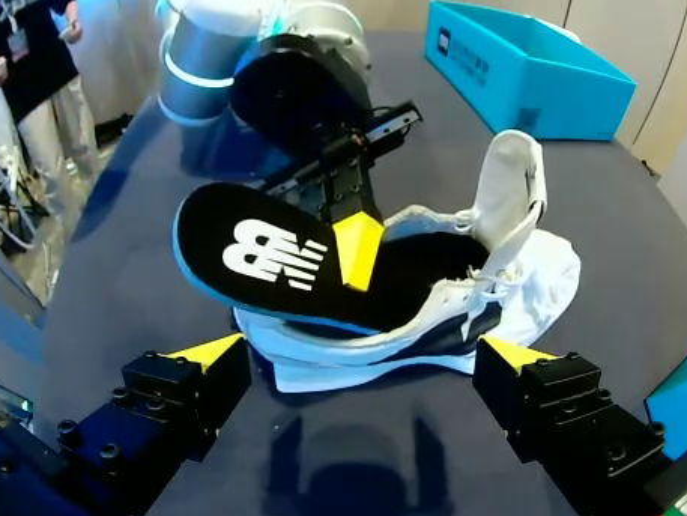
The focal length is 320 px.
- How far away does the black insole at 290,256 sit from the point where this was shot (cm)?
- Maybe 14.5 centimeters.
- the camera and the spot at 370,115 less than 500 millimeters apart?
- Yes
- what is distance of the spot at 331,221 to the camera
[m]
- Close to 0.188 meters.
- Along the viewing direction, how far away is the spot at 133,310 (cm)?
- That's 27.0 centimeters.
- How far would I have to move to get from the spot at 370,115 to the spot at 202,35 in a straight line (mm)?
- 183 millimeters
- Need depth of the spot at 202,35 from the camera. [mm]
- 216 millimeters or so.
